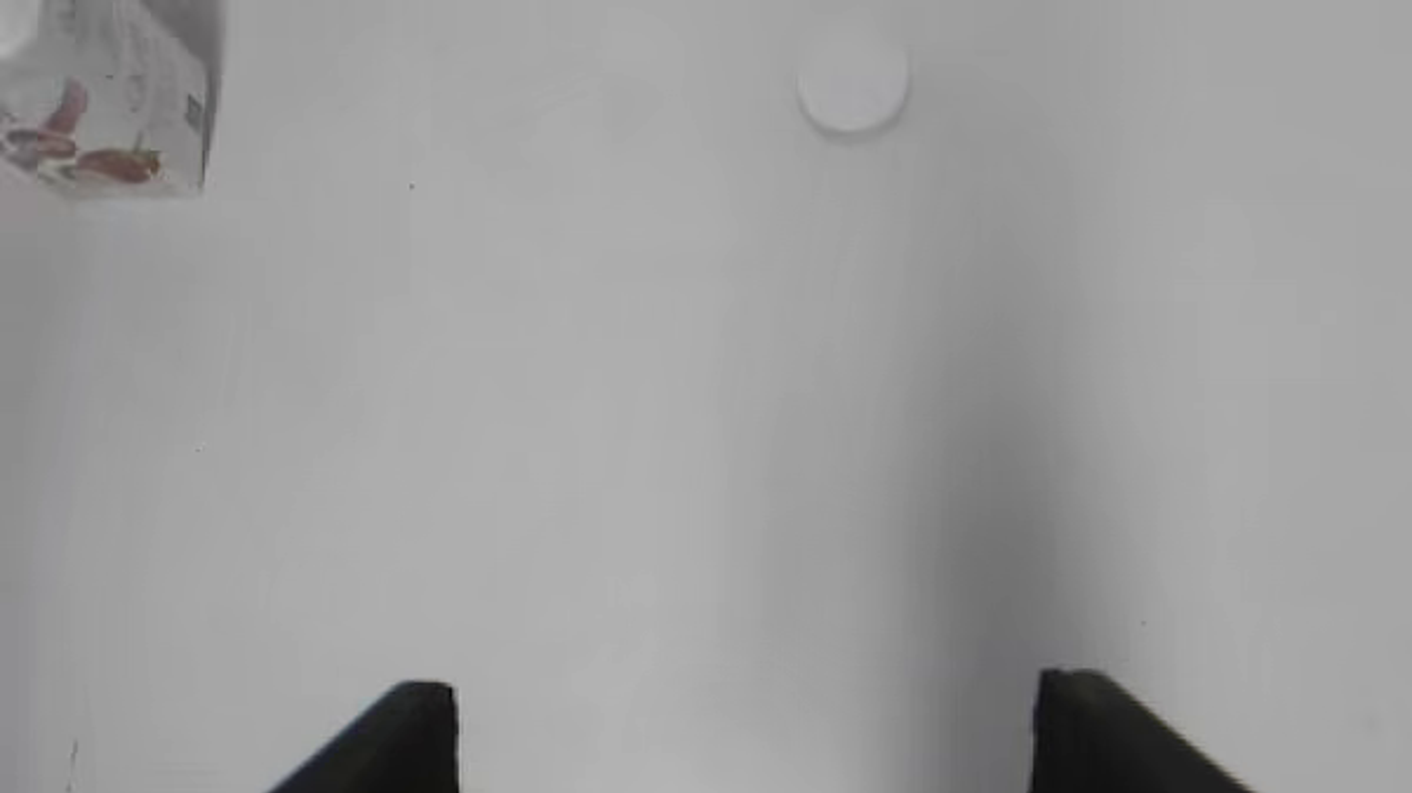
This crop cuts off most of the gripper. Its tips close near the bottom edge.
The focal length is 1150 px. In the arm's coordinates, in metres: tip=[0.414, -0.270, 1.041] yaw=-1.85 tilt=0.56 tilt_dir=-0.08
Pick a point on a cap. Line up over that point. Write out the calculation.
Cap: at (855, 85)
Going straight down, the gripper lands at: (831, 690)
Offset right in the image ≈ 0.013 m
Offset up in the image ≈ 0.209 m
Image right, in the arm's axes = (cos(yaw), sin(yaw)) = (cos(-1.85), sin(-1.85)) = (-0.276, -0.961)
Image up, in the arm's axes = (-sin(yaw), cos(yaw)) = (0.961, -0.276)
Move = offset right × image right + offset up × image up = 0.013 × (-0.276, -0.961) + 0.209 × (0.961, -0.276) = (0.197, -0.070) m
Target = tip + move = (0.414, -0.270) + (0.197, -0.070) = (0.611, -0.340) m
Distance to move = √(0.197² + (-0.070)²) = 0.209 m
Lined up before the move (within 0.02 m)? 0.209 ≥ 0.02, so no
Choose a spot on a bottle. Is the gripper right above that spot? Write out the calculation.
Bottle: at (107, 97)
Going straight down, the gripper lands at: (831, 690)
Offset right in the image ≈ -0.224 m
Offset up in the image ≈ 0.192 m
Image right, in the arm's axes = (cos(yaw), sin(yaw)) = (cos(-1.85), sin(-1.85)) = (-0.276, -0.961)
Image up, in the arm's axes = (-sin(yaw), cos(yaw)) = (0.961, -0.276)
Move = offset right × image right + offset up × image up = -0.224 × (-0.276, -0.961) + 0.192 × (0.961, -0.276) = (0.246, 0.162) m
Target = tip + move = (0.414, -0.270) + (0.246, 0.162) = (0.660, -0.108) m
Distance to move = √(0.246² + 0.162²) = 0.295 m
Lined up (within 0.02 m)? 0.295 ≥ 0.02, so no
